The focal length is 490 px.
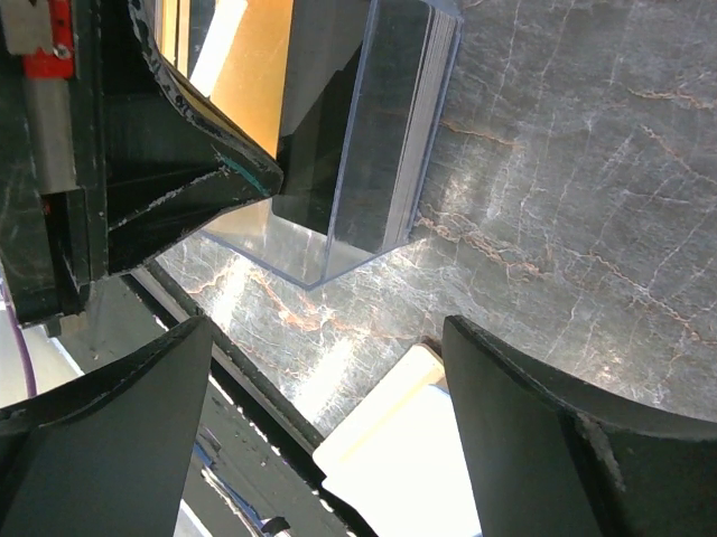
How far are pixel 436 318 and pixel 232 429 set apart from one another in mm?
165

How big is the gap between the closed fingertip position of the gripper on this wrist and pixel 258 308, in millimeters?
119

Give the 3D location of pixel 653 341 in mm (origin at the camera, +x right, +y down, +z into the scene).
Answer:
(96, 24, 163)

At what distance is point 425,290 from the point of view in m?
0.203

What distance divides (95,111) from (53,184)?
0.064 feet

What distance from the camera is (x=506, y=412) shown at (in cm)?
9.7

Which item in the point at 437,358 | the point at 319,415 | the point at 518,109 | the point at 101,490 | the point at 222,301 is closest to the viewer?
the point at 101,490

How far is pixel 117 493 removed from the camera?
0.081m

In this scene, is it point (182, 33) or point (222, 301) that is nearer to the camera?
point (182, 33)

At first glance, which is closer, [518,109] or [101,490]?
[101,490]

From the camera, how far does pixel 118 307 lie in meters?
0.331

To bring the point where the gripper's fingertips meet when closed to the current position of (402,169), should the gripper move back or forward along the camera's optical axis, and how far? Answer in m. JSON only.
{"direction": "forward", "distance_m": 0.032}

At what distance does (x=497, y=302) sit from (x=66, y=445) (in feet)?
0.507

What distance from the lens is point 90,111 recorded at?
3.62 inches

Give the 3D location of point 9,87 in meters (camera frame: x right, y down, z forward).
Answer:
(-0.059, -0.031, 0.078)

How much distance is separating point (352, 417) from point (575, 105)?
165 mm

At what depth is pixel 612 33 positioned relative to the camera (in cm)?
14.8

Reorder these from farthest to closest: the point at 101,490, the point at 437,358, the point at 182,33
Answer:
1. the point at 182,33
2. the point at 437,358
3. the point at 101,490

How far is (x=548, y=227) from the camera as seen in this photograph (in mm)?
171

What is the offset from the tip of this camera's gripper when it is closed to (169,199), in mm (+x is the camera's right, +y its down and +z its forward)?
(-50, -39, 0)

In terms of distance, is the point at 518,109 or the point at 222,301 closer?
the point at 518,109

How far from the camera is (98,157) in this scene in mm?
101

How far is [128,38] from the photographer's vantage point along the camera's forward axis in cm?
10.3

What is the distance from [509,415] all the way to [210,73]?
0.200 metres

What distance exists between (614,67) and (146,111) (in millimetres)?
136

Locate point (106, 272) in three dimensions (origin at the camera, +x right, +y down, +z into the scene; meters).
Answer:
(-0.073, 0.001, 0.137)

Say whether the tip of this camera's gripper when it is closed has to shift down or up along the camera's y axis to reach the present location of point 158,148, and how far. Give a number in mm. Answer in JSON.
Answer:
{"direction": "up", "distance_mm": 52}
